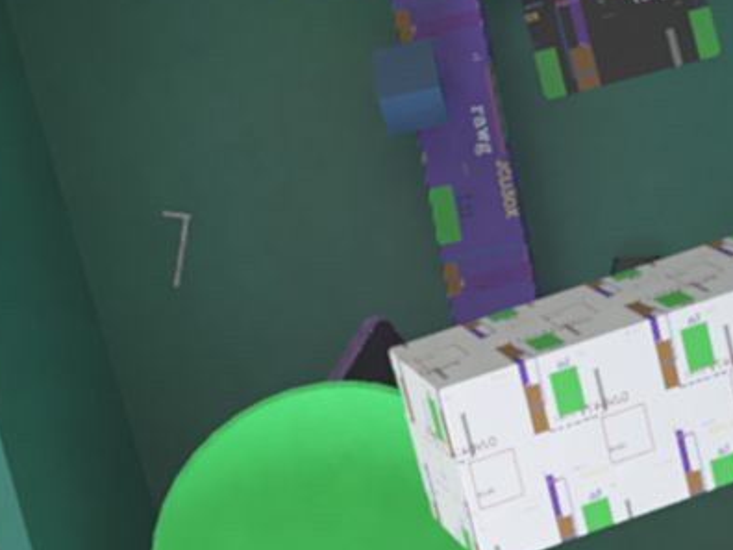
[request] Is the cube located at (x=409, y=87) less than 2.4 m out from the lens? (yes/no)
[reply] yes
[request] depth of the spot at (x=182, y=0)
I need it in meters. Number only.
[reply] 1.125
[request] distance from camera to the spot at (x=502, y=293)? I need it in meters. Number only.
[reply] 1.039
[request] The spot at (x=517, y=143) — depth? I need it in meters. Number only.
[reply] 1.087
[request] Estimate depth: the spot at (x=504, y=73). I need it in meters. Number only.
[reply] 1.093
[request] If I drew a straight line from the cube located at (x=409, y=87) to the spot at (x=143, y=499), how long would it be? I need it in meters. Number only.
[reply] 0.234
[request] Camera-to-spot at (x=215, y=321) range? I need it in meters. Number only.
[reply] 1.098
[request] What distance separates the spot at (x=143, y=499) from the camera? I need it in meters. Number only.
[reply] 1.074
